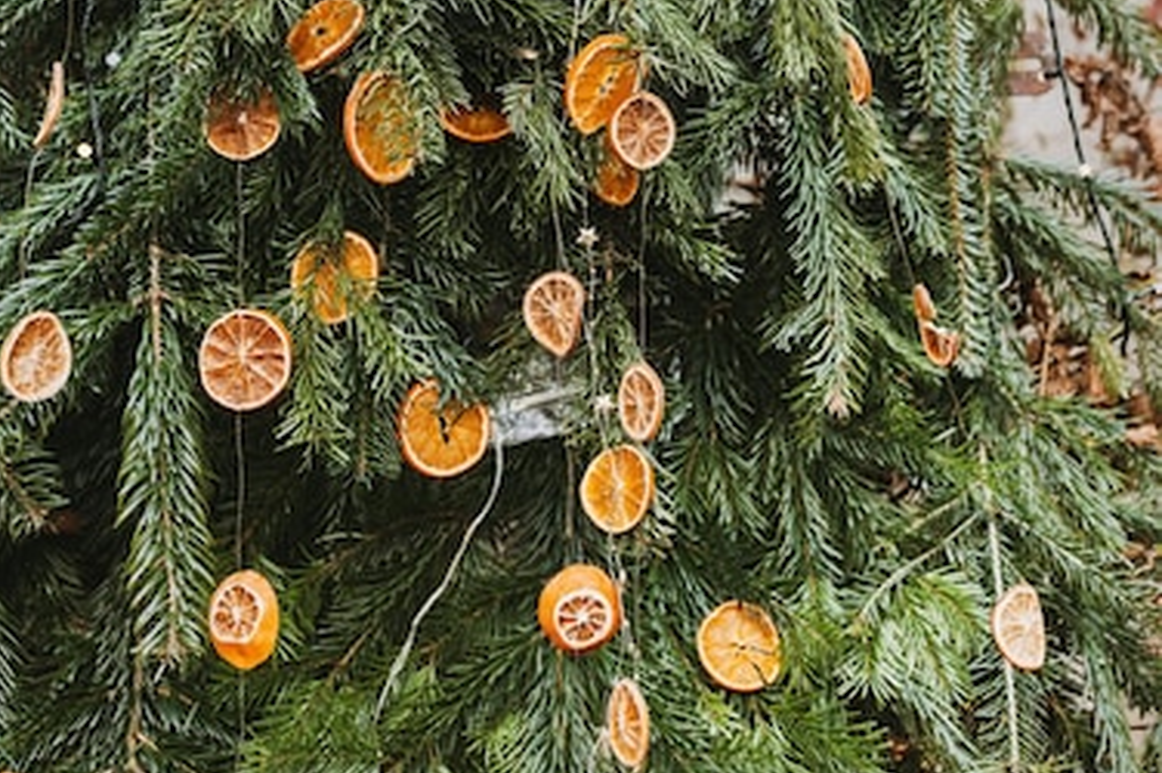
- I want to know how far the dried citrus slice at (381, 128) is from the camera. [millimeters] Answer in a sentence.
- The dried citrus slice at (381, 128) sits 1586 millimeters from the camera.
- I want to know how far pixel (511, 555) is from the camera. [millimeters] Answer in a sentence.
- Pixel (511, 555) sits 1706 millimeters from the camera.
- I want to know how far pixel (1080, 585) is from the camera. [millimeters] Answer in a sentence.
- Pixel (1080, 585) sits 1678 millimeters from the camera.
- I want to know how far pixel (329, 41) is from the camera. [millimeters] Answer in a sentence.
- Pixel (329, 41) sits 1600 millimeters from the camera.
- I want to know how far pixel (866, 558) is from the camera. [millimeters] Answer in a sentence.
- Pixel (866, 558) sits 1686 millimeters from the camera.
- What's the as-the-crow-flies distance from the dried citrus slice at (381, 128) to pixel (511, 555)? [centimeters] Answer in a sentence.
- The actual distance between the dried citrus slice at (381, 128) and pixel (511, 555) is close to 29.1 centimeters.
